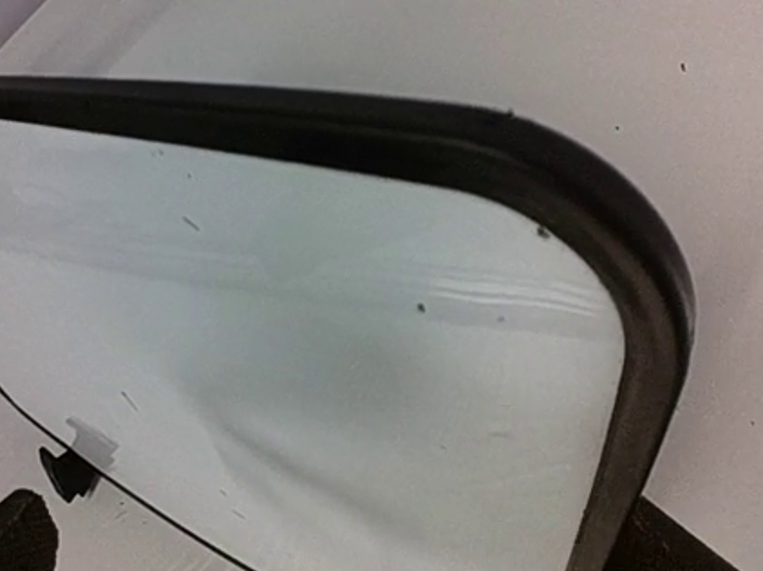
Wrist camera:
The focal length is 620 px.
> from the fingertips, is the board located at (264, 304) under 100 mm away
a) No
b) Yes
b
